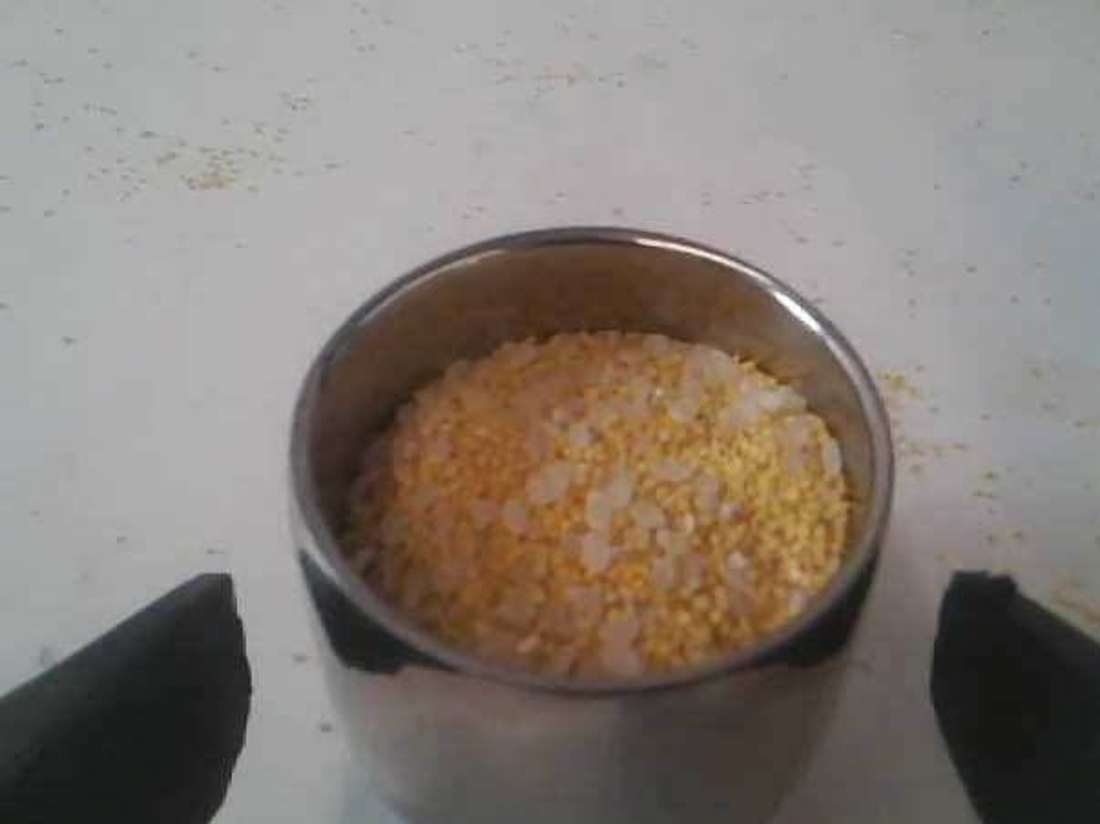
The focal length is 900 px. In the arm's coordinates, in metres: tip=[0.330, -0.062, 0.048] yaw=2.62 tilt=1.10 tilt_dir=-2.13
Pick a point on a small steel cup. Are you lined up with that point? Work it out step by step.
Small steel cup: at (529, 775)
Spot straight below the gripper: (594, 637)
Gap right in the picture ≈ -0.008 m
Gap up in the picture ≈ -0.026 m
Picture right, in the arm's axes = (cos(yaw), sin(yaw)) = (cos(2.62), sin(2.62)) = (-0.867, 0.498)
Picture up, in the arm's axes = (-sin(yaw), cos(yaw)) = (-0.498, -0.867)
Move = gap right × picture right + gap up × picture up = -0.008 × (-0.867, 0.498) + (-0.026) × (-0.498, -0.867) = (0.020, 0.019) m
New position = tip + move = (0.330, -0.062) + (0.020, 0.019) = (0.350, -0.043) m
Length of the move = √(0.020² + 0.019²) = 0.028 m
Lined up (within 0.02 m)? 0.028 ≥ 0.02, so no
